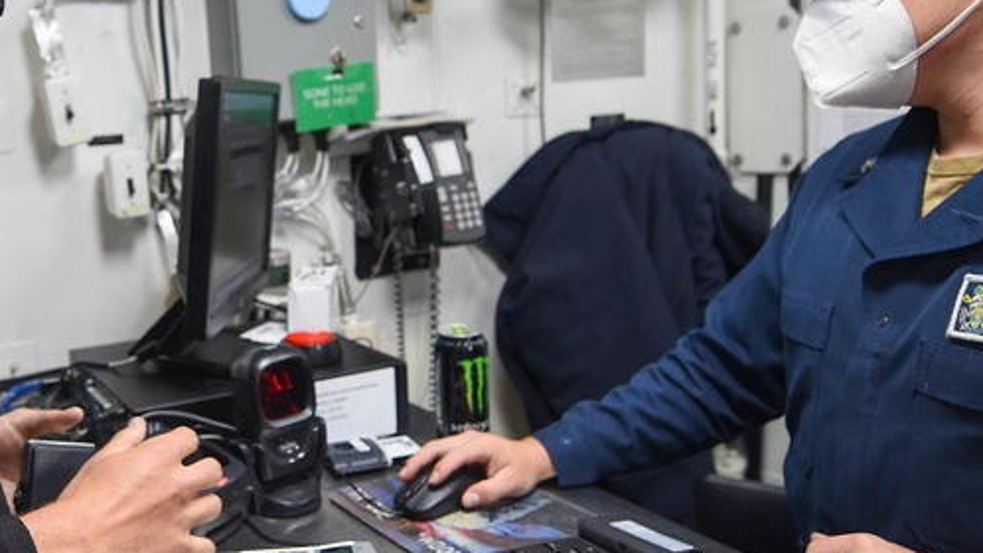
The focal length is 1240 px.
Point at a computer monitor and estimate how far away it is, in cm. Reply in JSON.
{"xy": [222, 224], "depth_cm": 119.2}
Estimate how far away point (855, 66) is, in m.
0.899
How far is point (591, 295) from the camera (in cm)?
169.5
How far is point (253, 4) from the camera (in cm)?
160.9
